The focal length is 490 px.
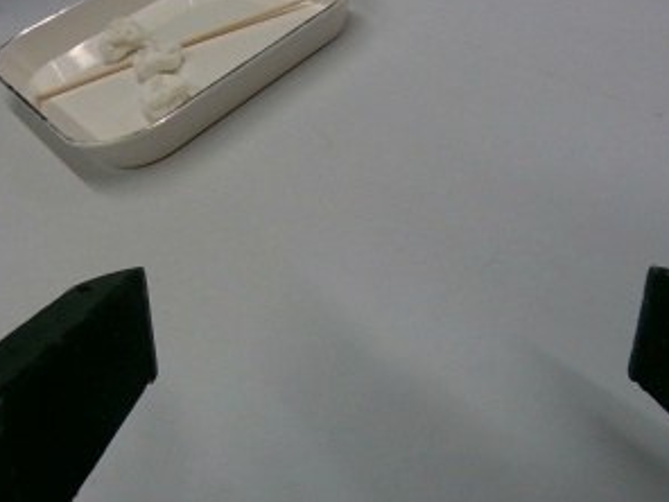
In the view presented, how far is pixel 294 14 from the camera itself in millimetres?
252

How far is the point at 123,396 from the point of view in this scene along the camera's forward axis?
79 millimetres

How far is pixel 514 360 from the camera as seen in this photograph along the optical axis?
12.0 cm

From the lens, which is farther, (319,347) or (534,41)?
(534,41)

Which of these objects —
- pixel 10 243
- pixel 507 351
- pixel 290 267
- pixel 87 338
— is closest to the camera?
pixel 87 338

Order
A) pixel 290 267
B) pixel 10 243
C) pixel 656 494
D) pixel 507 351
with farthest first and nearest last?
pixel 10 243, pixel 290 267, pixel 507 351, pixel 656 494

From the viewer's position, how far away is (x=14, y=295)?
169 millimetres

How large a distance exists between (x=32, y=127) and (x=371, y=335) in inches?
8.06

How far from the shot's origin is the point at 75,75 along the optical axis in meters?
0.26

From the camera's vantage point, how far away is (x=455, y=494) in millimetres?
104

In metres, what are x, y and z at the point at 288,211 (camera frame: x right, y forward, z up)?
(-0.016, 0.167, 0.013)

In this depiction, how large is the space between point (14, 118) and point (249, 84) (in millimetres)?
131

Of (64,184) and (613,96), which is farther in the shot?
(64,184)

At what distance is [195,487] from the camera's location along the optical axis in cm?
11.6

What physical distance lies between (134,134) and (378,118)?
0.300 feet

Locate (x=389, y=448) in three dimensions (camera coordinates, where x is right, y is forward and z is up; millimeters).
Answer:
(13, 113, -45)

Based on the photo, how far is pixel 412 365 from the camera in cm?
12.4

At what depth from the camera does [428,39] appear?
0.710 feet

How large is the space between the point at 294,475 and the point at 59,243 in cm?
12.6

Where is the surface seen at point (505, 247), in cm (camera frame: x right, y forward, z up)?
(4.9, 14.1, 0.1)

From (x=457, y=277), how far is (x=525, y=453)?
49 millimetres

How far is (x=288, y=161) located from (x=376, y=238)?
0.173 feet

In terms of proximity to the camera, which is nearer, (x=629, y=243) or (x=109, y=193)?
(x=629, y=243)
